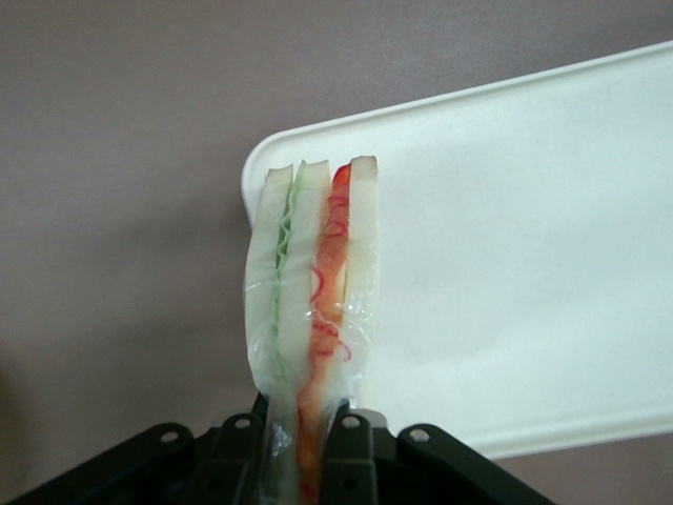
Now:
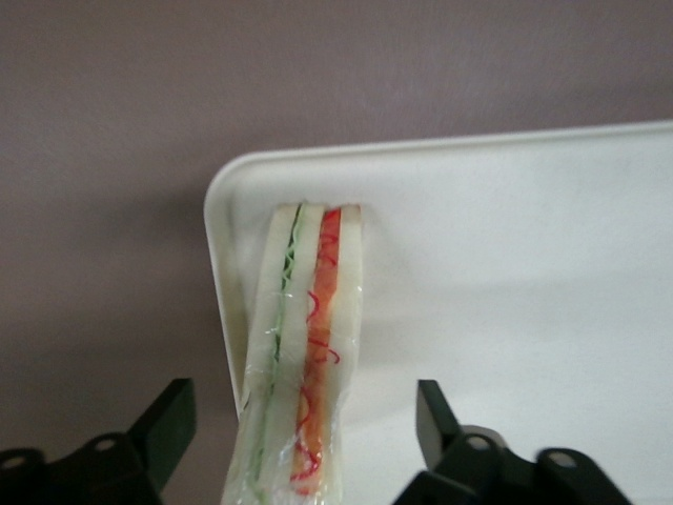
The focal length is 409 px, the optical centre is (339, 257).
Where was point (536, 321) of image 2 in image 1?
[545, 248]
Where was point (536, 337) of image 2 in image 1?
[547, 262]
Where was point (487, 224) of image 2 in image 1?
[488, 166]
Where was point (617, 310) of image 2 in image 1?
[617, 228]
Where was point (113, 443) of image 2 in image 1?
on the gripper
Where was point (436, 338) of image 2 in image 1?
[457, 275]
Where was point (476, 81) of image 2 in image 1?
[462, 40]
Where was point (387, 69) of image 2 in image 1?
[382, 42]
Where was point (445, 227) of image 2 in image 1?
[451, 174]
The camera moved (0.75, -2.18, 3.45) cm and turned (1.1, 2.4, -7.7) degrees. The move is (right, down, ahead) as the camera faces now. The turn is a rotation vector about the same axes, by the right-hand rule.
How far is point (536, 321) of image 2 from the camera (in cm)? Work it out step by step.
In image 1: (545, 248)
Lens distortion: small
Corrected for the turn = (545, 248) rotated by (-1.1, -2.4, 7.7) degrees = (523, 282)
Parallax in y = 282 − 321 = -39 px
Pixels from centre = 282 − 257 = 25 px
Depth = (focal length × move down − pixels from centre × move ahead) ÷ parallax = (409 × (-2.18) − 25 × 3.45) ÷ (-39) = (-891.62 − 86.25) ÷ (-39) = -977.87 ÷ (-39) = 25.1 cm
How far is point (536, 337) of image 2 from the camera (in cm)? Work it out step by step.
In image 1: (547, 262)
Lens distortion: small
Corrected for the turn = (547, 262) rotated by (-1.1, -2.4, 7.7) degrees = (523, 296)
Parallax in y = 296 − 337 = -41 px
Pixels from centre = 296 − 257 = 39 px
Depth = (focal length × move down − pixels from centre × move ahead) ÷ parallax = (409 × (-2.18) − 39 × 3.45) ÷ (-41) = (-891.62 − 134.55) ÷ (-41) = -1026.17 ÷ (-41) = 25.0 cm
